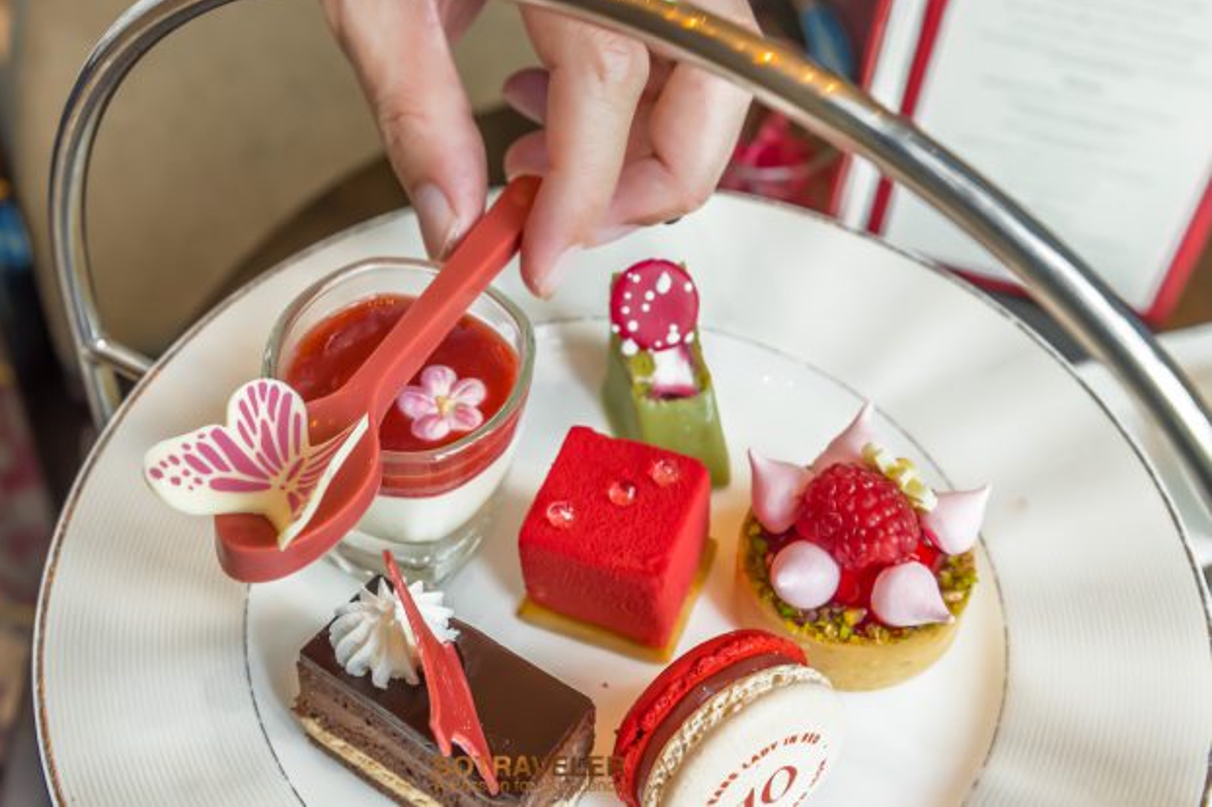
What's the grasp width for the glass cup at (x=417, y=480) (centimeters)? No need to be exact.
6cm
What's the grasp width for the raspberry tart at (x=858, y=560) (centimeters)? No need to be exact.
5cm
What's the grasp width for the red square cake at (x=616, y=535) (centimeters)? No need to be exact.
4cm
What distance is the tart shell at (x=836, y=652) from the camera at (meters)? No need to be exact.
0.43m
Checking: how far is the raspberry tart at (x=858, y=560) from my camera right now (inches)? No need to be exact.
17in
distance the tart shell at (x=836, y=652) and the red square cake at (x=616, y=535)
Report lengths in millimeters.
51mm
